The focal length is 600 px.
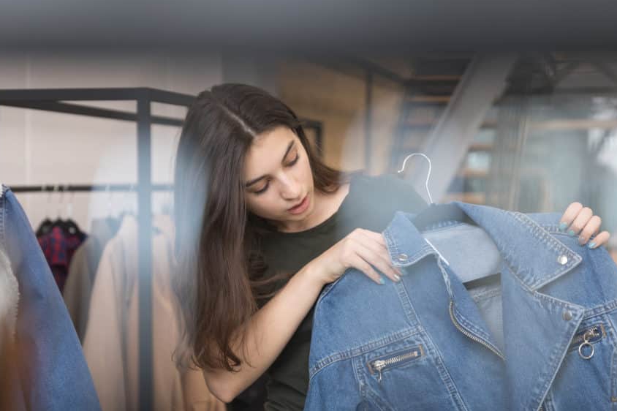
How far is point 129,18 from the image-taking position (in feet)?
1.76

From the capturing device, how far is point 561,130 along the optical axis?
2.37m

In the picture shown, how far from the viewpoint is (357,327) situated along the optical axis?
0.88 m

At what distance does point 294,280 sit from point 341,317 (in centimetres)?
10

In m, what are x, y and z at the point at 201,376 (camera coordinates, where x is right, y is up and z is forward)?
(-0.31, -0.49, 1.70)

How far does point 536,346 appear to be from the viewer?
0.79 meters

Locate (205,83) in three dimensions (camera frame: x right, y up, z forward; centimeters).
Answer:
(-20, 23, 115)

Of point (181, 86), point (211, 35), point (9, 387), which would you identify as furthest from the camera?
point (181, 86)

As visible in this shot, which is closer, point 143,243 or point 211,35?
point 211,35

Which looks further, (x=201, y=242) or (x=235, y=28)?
(x=201, y=242)

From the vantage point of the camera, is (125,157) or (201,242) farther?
(125,157)

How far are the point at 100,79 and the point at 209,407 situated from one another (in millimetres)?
1143

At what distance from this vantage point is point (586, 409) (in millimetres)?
777

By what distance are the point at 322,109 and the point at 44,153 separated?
1.17 meters

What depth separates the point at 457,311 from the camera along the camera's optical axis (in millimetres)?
827

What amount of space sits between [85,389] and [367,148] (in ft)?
5.64

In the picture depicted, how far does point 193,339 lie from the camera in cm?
103

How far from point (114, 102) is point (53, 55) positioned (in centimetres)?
209

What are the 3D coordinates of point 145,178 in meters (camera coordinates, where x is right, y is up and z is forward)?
(-0.38, 0.06, 1.39)

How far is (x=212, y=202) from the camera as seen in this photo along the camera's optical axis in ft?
3.17

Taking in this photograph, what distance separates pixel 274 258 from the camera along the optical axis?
3.65 ft

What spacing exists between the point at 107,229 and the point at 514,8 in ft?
5.16

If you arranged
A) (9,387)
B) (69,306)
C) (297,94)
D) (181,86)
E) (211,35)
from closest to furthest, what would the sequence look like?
(211,35)
(9,387)
(181,86)
(69,306)
(297,94)
